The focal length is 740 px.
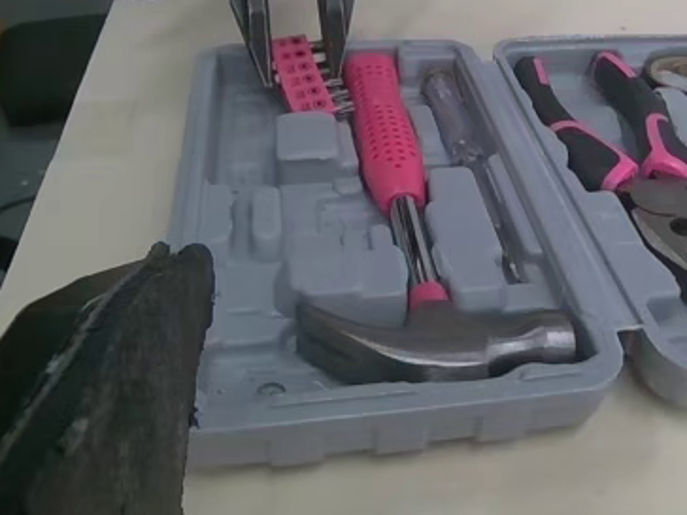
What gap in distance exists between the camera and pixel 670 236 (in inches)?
8.90

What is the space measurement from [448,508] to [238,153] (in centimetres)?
15.4

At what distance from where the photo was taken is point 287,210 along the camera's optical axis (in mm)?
250

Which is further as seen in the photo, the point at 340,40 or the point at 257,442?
the point at 340,40

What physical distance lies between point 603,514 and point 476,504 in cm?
3.1

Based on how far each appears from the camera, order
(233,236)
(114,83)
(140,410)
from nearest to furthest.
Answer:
1. (140,410)
2. (233,236)
3. (114,83)

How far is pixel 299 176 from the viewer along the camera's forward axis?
0.260 meters

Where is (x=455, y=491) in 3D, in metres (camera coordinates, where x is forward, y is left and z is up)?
(0.188, -0.028, -0.058)

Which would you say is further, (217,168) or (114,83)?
(114,83)

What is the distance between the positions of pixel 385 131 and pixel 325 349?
10.0 cm

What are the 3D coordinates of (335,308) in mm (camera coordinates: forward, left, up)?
(212, 2, -14)

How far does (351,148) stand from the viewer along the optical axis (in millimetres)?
269

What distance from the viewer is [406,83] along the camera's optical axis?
0.317m

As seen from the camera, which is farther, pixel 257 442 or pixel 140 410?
pixel 257 442

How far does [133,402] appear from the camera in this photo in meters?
0.074

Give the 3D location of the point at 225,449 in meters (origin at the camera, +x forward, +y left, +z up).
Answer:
(0.180, 0.027, -0.044)

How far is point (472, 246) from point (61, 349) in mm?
173

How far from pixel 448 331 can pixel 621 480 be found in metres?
0.058

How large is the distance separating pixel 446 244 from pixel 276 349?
0.061 m

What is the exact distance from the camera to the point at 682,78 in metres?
0.321

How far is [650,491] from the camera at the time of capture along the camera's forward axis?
18.7 cm

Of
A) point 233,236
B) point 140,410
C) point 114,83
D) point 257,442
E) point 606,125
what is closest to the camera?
point 140,410

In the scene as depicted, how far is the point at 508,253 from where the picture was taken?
0.763 ft
